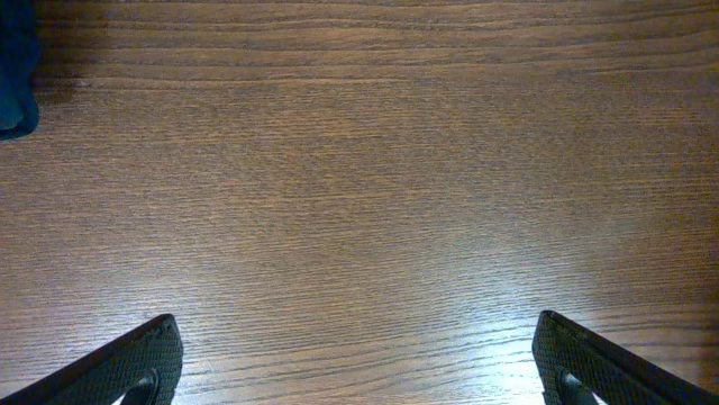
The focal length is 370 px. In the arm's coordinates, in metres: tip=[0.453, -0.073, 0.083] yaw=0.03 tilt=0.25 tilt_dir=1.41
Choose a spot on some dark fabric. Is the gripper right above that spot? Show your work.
Dark fabric: pixel (18, 37)
Going straight down, the gripper lands at: (350, 234)
Error right in the image ≈ -0.129 m
Error up in the image ≈ 0.086 m
Image right, in the arm's axes = (cos(yaw), sin(yaw)) = (cos(0.03), sin(0.03)) = (1.000, 0.030)
Image up, in the arm's axes = (-sin(yaw), cos(yaw)) = (-0.030, 1.000)
Move = error right × image right + error up × image up = -0.129 × (1.000, 0.030) + 0.086 × (-0.030, 1.000) = (-0.132, 0.082) m
New position = tip + move = (0.453, -0.073) + (-0.132, 0.082) = (0.321, 0.009) m
Length of the move = √((-0.132)² + 0.082²) = 0.155 m
Lined up (within 0.02 m)? 0.155 ≥ 0.02, so no
